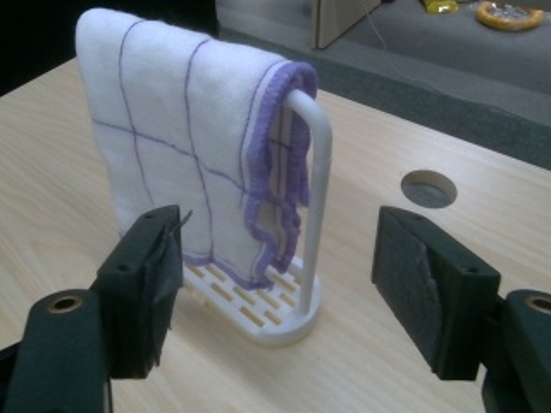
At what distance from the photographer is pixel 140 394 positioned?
0.828 feet

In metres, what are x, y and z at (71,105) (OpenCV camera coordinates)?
(-0.274, -0.135, 0.479)

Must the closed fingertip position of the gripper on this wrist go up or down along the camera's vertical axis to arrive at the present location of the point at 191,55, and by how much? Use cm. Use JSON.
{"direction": "up", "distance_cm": 6.8}

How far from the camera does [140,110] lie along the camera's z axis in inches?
7.18

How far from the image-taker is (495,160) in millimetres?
386

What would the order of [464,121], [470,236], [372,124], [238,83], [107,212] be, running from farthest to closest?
[464,121] → [372,124] → [107,212] → [470,236] → [238,83]

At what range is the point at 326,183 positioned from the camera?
6.51 inches

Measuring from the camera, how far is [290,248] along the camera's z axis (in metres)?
0.223

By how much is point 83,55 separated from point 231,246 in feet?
0.416

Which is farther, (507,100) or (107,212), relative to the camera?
(507,100)

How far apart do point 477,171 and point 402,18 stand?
5.965ft

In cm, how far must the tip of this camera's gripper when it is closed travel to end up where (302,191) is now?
9.8

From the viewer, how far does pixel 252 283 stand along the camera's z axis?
220 millimetres

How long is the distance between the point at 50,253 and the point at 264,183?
26.8 centimetres

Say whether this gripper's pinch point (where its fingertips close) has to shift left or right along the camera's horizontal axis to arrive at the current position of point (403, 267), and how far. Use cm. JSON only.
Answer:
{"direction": "right", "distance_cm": 3.0}

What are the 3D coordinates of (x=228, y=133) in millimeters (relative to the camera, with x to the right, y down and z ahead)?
(-20, -30, 153)

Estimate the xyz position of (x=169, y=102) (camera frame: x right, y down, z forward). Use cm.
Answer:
(-4.8, -4.7, 16.5)

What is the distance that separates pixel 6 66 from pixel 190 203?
1.125 m

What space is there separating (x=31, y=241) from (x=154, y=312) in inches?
13.36

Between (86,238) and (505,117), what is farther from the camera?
(505,117)

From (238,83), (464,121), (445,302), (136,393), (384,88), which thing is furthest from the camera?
(384,88)

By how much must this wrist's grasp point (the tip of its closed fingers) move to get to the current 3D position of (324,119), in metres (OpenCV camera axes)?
(0.019, -0.039, 0.031)

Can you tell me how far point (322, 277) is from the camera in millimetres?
307

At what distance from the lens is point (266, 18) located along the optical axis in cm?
197.1

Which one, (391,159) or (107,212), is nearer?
(107,212)

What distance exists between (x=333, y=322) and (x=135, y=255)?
0.774 feet

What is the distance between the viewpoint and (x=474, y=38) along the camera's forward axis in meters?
1.749
